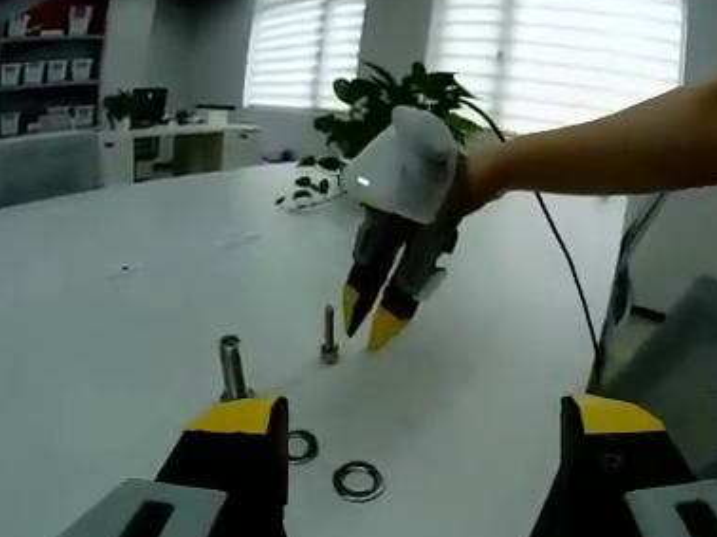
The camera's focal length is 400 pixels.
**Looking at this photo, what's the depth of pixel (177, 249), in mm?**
About 625 millimetres

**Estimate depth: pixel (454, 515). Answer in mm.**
About 232 millimetres

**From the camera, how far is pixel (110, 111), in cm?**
About 221.1 centimetres

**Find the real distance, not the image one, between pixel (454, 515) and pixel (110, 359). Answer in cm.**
About 33.7 centimetres

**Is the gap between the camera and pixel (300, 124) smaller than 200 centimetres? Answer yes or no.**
No

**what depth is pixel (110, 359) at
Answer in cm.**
About 34.3 centimetres

